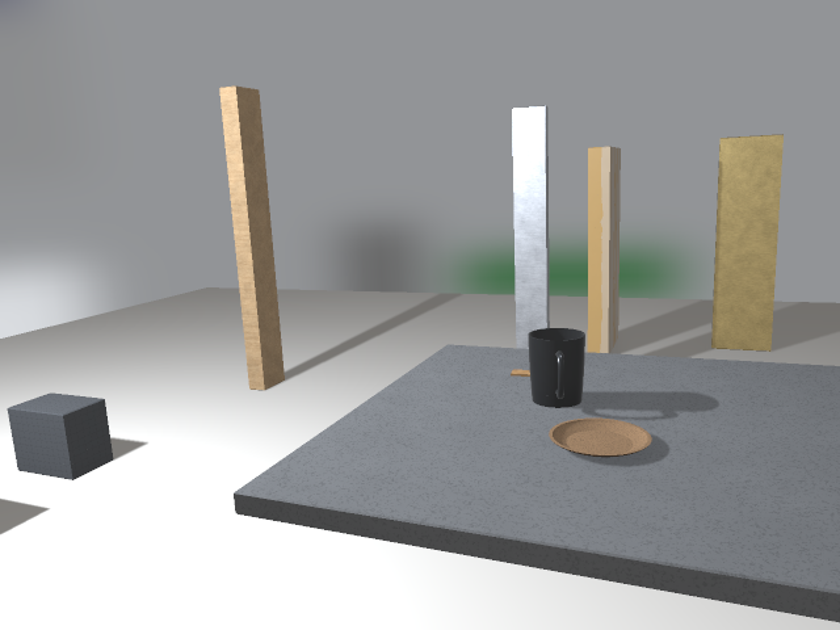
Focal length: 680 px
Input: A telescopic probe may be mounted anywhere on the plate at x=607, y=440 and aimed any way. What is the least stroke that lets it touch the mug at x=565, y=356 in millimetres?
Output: 55 millimeters
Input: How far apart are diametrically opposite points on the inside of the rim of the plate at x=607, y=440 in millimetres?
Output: 123 millimeters
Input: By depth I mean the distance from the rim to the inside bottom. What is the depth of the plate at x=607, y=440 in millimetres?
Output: 10 millimeters
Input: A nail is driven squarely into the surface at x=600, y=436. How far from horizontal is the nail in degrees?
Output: 89 degrees
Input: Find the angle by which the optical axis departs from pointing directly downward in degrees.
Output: 79 degrees
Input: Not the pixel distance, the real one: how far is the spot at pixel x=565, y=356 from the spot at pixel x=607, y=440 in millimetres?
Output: 163 millimeters
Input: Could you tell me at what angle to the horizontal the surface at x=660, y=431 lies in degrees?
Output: 0 degrees
